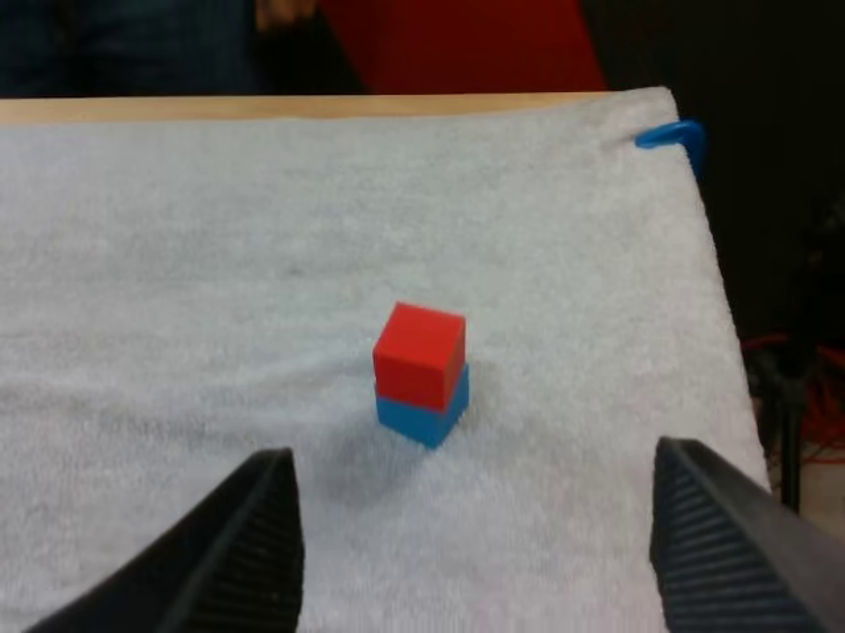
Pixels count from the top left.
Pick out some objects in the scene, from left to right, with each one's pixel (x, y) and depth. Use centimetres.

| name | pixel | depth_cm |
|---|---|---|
| white cloth | [180, 302] | 56.1 |
| red cube | [419, 354] | 41.8 |
| blue cube | [429, 427] | 45.8 |
| blue plastic clip | [691, 133] | 66.4 |

